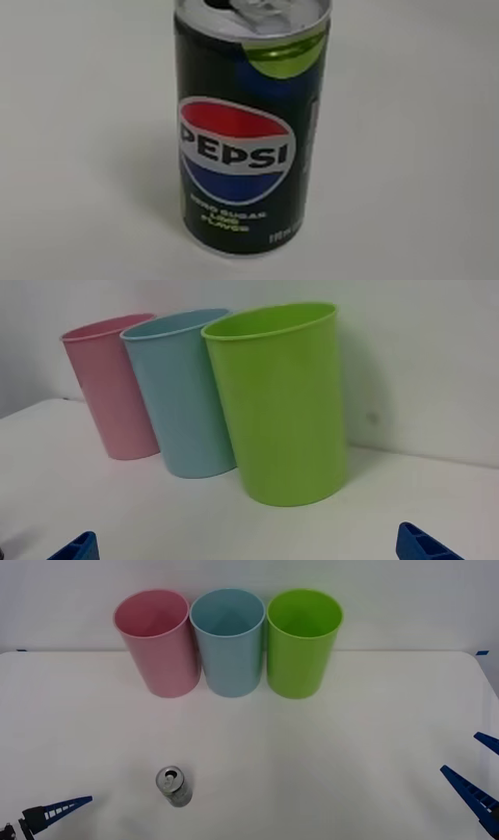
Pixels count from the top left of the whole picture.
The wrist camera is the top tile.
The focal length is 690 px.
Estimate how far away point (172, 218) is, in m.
0.292
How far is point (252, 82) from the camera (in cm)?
22.0
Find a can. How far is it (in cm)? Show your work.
Position in the image: (251, 107)
Edge pixels: (177, 107), (317, 107)
Apparent size = 317 - 177 = 140 px
Real size: about 4.9 cm
Distance from the camera = focal length * real size / apparent size = 690 * 4.9 / 140 = 24.2 cm
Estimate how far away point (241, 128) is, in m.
0.232
